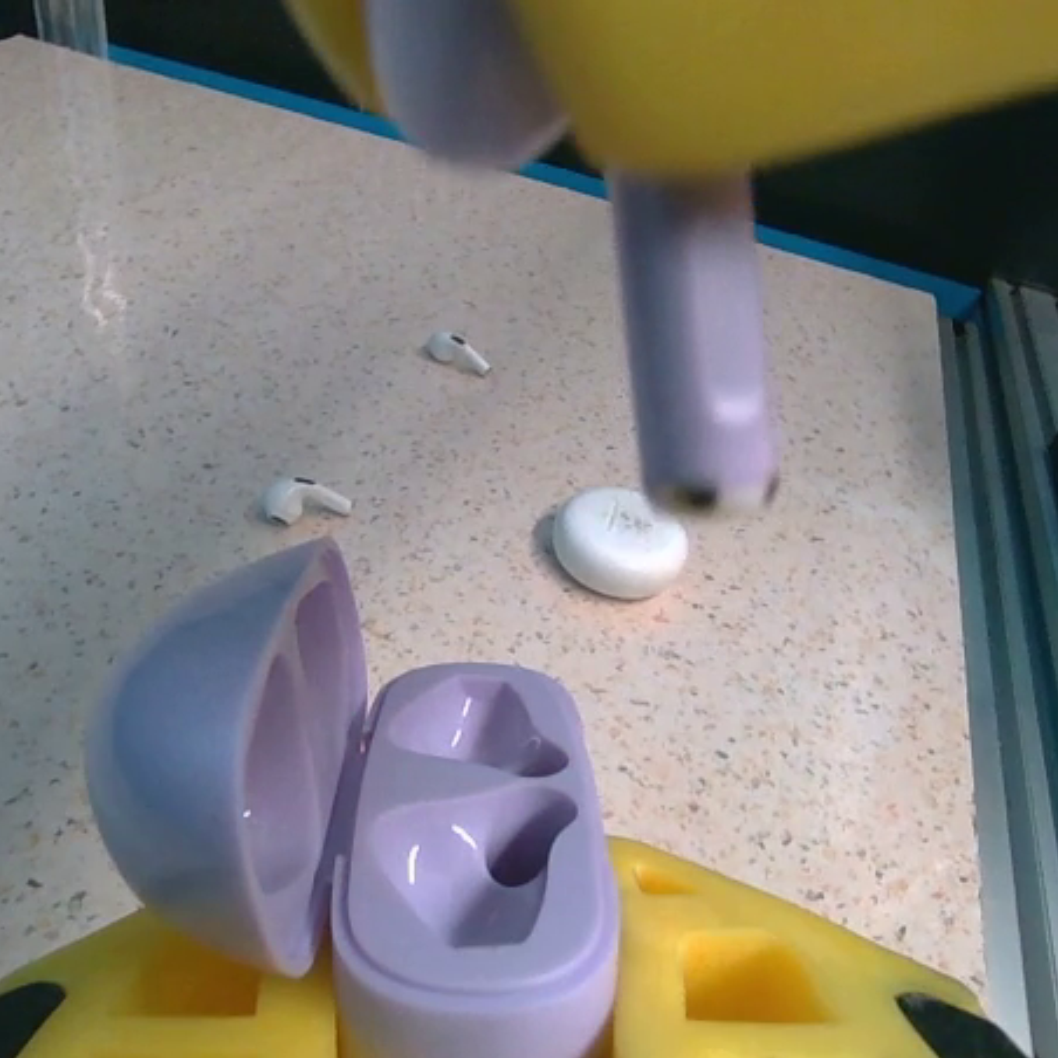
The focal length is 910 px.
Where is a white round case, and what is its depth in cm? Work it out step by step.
Position in the image: (621, 541)
Endpoints: (565, 504), (668, 585)
Size in the image = √((668 − 565)² + (585 − 504)²) = 131 px
Real size ≈ 4.7 cm
Depth = focal length × real size ÷ size in the image = 910 × 4.7 ÷ 131 = 32.6 cm
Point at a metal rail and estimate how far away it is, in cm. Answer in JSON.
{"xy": [1049, 703], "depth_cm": 32.8}
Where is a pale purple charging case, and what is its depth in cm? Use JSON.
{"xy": [469, 878], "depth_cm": 7.0}
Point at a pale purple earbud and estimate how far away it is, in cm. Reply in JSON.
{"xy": [694, 326], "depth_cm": 4.3}
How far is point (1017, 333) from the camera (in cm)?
55.8
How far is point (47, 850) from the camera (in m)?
0.230
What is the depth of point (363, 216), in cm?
54.3
